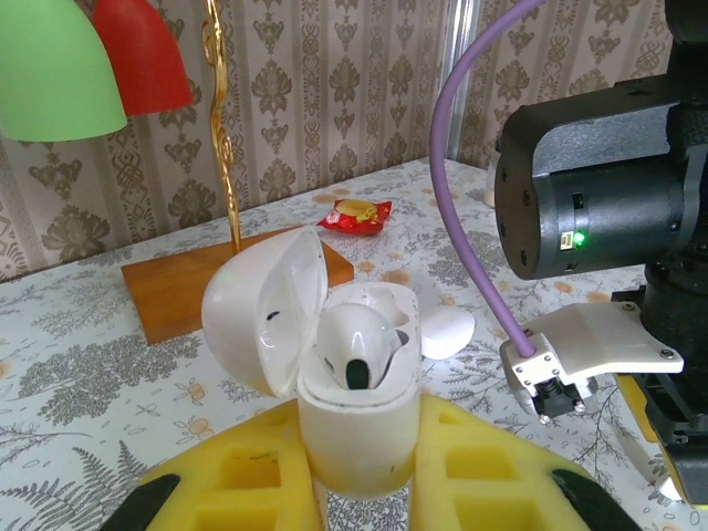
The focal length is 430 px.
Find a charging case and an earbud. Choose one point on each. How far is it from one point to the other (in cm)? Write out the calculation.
Charging case: pixel (267, 298), depth ≈ 6.9 cm
Earbud: pixel (357, 342), depth ≈ 6.6 cm
Difference across the image ≈ 1.6 cm
Depth difference = 6.9 − 6.6 = 0.3 cm
Straight-line distance = √(difference across the image² + depth difference²) = √(1.6² + 0.3²) = 1.6 cm
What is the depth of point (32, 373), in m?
0.335
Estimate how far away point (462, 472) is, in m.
0.070
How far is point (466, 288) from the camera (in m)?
0.466
